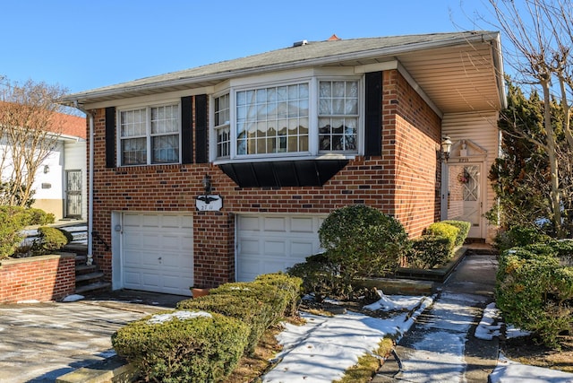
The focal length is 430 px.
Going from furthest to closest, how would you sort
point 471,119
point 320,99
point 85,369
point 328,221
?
point 471,119, point 320,99, point 328,221, point 85,369

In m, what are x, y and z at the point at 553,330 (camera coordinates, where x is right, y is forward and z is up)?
(2.82, 4.56, -1.46)

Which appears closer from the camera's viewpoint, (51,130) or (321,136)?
(321,136)

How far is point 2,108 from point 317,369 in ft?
52.8

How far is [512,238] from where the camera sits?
27.2 ft

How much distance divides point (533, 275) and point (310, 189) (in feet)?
14.7

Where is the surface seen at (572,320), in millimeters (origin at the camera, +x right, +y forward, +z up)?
(3002, 4535, -1353)

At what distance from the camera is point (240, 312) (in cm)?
430

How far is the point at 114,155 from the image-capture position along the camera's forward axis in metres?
10.8

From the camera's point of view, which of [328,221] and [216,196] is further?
[216,196]

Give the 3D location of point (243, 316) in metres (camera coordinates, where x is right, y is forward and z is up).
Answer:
(-0.43, 4.29, -1.24)

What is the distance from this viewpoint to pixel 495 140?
492 inches

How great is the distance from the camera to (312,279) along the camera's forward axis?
22.7ft

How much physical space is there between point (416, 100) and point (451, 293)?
4241 millimetres

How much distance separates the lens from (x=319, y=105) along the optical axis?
8.20 metres

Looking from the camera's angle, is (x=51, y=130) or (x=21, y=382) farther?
(x=51, y=130)

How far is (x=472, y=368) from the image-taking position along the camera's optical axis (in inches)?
172

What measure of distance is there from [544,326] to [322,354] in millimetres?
2361

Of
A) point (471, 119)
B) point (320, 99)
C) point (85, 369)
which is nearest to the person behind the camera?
point (85, 369)

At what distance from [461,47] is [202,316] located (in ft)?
19.1

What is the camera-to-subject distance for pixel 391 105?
782 cm

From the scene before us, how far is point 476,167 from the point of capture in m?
13.0

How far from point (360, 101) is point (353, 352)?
4960 mm
